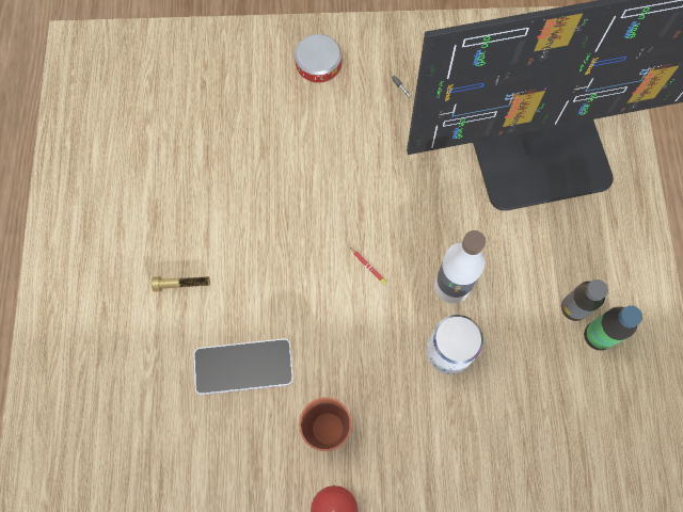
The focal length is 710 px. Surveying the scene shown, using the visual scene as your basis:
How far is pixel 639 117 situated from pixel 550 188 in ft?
0.74

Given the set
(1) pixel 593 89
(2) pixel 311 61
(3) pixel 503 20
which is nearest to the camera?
(3) pixel 503 20

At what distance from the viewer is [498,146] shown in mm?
1236

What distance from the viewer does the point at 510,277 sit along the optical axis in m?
1.17

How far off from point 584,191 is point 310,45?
21.62 inches

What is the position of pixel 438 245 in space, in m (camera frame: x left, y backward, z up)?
(-0.163, -1.193, 0.017)

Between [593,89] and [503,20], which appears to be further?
[593,89]

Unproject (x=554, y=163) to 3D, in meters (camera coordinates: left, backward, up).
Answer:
(-0.370, -1.224, 0.161)

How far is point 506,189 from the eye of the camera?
1211 millimetres

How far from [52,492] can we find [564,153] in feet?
3.28

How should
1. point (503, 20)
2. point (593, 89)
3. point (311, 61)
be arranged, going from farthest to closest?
point (311, 61)
point (593, 89)
point (503, 20)

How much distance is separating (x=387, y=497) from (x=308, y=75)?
0.73 meters

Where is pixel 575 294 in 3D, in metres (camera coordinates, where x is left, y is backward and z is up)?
(-0.359, -1.078, -0.060)

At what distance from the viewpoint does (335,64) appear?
1.26 metres

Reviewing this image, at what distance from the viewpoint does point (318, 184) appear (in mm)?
1232

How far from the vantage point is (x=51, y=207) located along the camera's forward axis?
1227 millimetres

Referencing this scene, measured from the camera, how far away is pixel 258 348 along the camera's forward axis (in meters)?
1.14

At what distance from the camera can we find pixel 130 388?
3.707 feet

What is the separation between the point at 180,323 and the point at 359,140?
44.2 centimetres

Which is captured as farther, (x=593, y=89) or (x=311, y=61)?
(x=311, y=61)

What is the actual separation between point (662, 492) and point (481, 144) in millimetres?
629

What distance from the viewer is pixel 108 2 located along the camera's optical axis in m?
2.15
